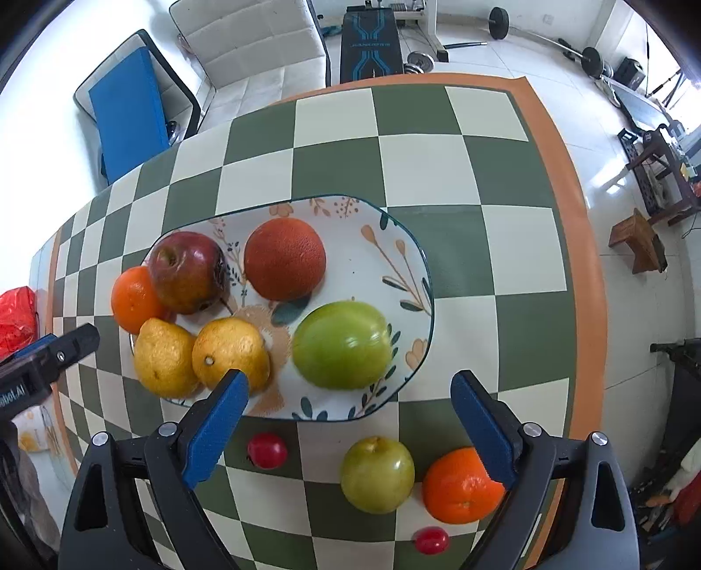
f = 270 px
**Let me know the depth of the point at (226, 322).
1: 17 cm
2: 12 cm**
1

**Along the viewing direction, how far away is the point at (304, 104)?
1: 11 cm
2: 23 cm**
2

**Can you estimate how far the point at (353, 293) is from the point at (416, 394)?
1: 9 cm
2: 5 cm**
1

